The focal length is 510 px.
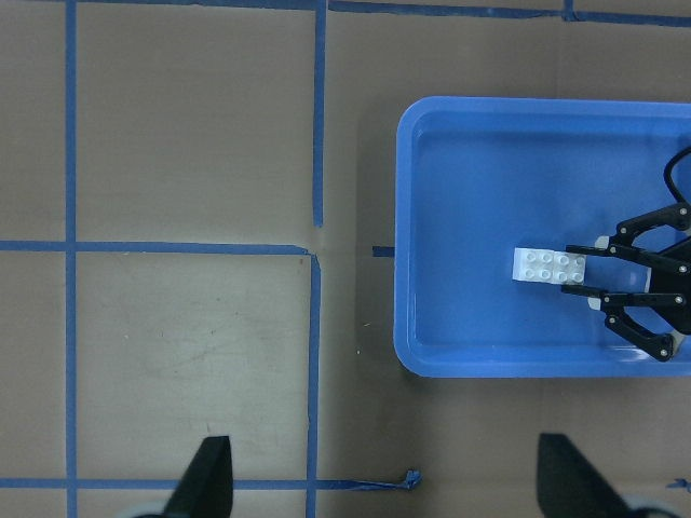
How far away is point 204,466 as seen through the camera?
0.385 feet

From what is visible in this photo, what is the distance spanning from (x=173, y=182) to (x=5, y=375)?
0.255m

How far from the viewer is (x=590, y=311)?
1.674 ft

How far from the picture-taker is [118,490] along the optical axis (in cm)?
51.0

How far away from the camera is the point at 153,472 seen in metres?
0.509

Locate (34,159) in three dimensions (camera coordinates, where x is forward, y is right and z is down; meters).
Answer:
(0.474, -0.301, -0.093)

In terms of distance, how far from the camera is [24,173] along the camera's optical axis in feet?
1.559

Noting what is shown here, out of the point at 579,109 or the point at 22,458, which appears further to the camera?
the point at 22,458

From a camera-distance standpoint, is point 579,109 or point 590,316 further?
point 590,316

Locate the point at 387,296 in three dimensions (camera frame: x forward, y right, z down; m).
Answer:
(0.503, 0.033, 0.038)

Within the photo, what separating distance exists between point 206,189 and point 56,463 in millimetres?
317

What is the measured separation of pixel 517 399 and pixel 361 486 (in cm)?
18.3

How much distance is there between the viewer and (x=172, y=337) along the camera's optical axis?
0.498 m

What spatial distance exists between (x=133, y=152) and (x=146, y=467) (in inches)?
12.32

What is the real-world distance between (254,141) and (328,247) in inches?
4.85

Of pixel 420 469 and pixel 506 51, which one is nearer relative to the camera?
pixel 506 51

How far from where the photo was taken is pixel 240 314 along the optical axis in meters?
0.498

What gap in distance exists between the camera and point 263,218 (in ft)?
1.606

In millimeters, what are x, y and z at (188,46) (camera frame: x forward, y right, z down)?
(467, -153, -195)

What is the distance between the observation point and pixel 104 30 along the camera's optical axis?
462 millimetres

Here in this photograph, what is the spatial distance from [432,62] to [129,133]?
29.4cm
